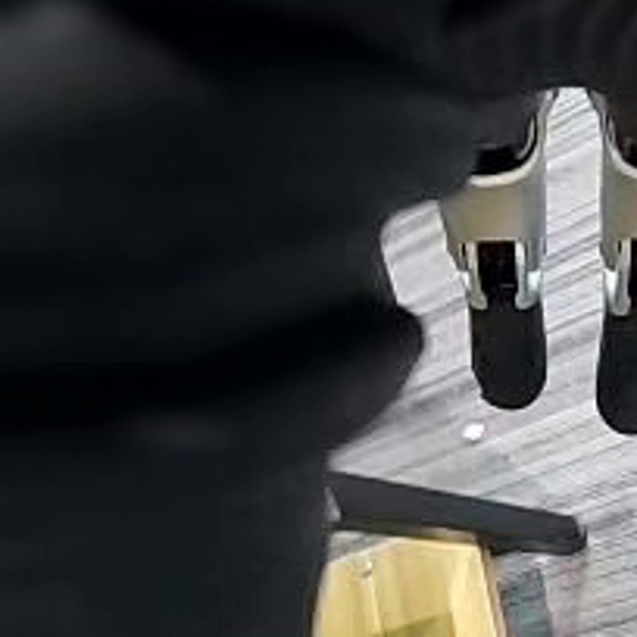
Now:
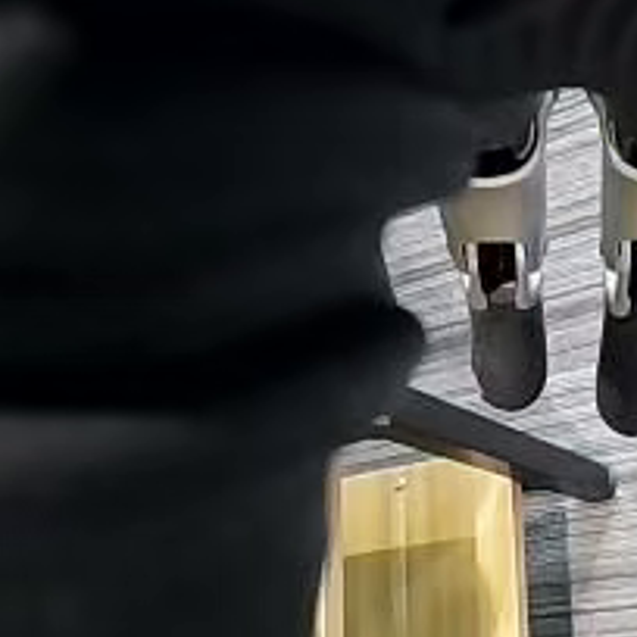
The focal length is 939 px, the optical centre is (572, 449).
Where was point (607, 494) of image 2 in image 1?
[579, 545]
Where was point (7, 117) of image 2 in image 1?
on the gripper
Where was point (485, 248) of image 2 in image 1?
on the gripper
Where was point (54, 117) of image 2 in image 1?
on the gripper
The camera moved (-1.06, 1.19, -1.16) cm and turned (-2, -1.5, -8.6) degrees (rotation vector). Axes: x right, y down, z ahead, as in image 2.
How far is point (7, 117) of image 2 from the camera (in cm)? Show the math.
In image 1: it moves with the camera, so can't triangulate
Estimated depth ≈ 3.8 cm
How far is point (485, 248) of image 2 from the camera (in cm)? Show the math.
In image 1: it moves with the camera, so can't triangulate
Estimated depth ≈ 13.6 cm
